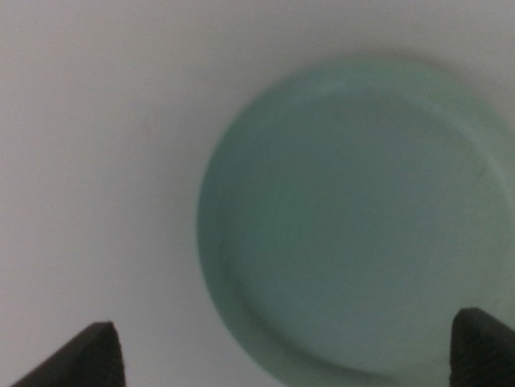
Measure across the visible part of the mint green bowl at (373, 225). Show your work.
Physical span ≈ 19.2 cm
Edge pixels: (242, 345), (496, 117)
Span in pixels = √((496 − 242)² + (345 − 117)²) = 341 px
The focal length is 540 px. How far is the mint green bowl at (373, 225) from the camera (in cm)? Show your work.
Depth = focal length × physical span ÷ span in pixels = 540 × 19.2 ÷ 341 = 30.4 cm
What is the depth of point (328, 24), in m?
0.311
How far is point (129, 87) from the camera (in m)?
0.296
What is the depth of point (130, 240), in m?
0.286
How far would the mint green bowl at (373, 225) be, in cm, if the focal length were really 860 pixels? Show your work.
Depth = focal length × physical span ÷ span in pixels = 860 × 19.2 ÷ 341 = 48.4 cm
